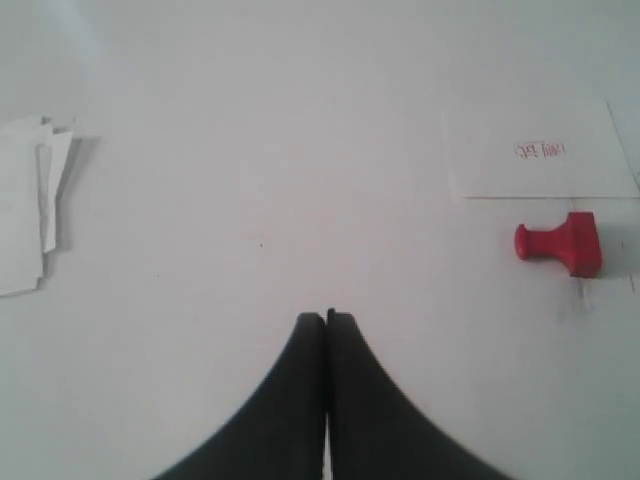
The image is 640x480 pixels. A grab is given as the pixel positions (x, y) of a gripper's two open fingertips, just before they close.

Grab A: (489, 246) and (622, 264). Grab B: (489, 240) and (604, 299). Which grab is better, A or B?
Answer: A

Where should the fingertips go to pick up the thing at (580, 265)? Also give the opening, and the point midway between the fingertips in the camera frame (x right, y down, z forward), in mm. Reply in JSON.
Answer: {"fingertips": [[501, 223], [613, 280]], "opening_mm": 81, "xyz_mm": [168, 24, 352]}

